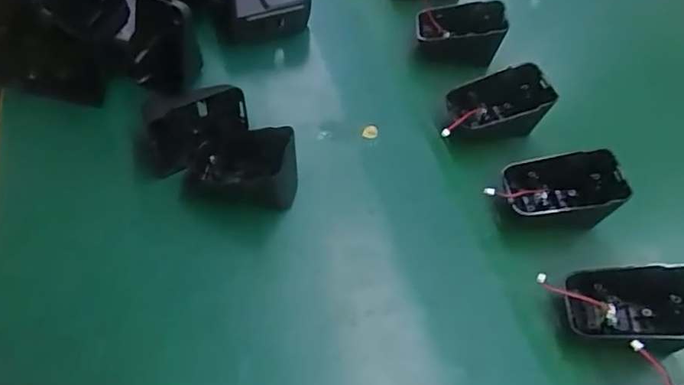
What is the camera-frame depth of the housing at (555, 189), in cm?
36.1
